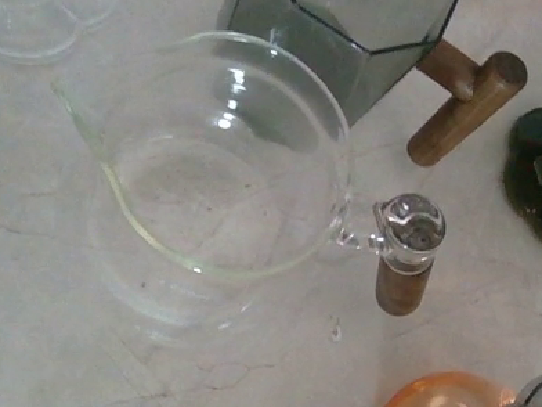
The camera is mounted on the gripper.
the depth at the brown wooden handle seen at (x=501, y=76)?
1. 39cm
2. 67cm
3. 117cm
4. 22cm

4

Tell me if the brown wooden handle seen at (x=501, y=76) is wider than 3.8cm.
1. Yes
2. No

2

